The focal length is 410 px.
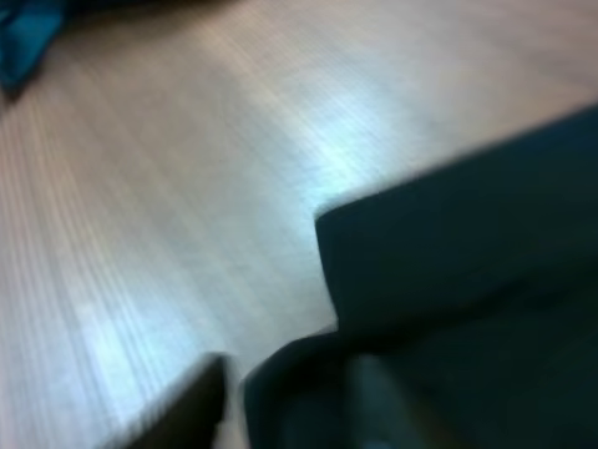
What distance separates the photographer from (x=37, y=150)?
10.82 inches

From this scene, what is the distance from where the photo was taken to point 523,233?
0.151 metres

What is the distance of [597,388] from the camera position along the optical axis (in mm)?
128

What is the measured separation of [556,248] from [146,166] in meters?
0.208

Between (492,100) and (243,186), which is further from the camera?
(243,186)

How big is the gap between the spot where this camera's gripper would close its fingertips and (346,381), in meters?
0.069

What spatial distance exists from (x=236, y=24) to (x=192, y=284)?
0.166m

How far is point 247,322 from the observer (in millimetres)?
182

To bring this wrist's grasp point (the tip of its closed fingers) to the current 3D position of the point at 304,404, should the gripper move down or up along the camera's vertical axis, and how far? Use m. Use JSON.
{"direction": "down", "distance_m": 0.036}

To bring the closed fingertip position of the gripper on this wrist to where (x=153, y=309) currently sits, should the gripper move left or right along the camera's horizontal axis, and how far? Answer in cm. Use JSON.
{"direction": "left", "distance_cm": 7.1}

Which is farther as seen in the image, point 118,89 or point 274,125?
point 118,89

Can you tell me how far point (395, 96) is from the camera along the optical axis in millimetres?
197

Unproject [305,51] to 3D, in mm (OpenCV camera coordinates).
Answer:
(4, -97, 226)

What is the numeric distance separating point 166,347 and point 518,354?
0.149 metres

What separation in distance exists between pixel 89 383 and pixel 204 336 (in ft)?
0.220

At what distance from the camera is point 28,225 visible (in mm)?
252

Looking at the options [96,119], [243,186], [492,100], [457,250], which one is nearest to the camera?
[457,250]

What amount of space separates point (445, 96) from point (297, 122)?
0.240ft

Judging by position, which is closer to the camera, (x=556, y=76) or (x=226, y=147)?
(x=556, y=76)

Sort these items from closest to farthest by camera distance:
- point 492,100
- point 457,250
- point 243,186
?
point 457,250 → point 492,100 → point 243,186

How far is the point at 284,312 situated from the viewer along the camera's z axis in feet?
0.584

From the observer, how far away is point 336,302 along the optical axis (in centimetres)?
16.7

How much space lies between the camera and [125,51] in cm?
28.2

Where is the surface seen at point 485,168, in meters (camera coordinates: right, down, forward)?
(0.076, -0.023, 0.165)

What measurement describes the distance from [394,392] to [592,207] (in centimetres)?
12.2

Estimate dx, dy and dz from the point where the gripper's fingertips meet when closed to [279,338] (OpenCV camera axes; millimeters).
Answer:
(-7, 15, 80)

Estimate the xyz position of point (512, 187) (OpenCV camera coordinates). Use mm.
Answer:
(84, -14, 159)
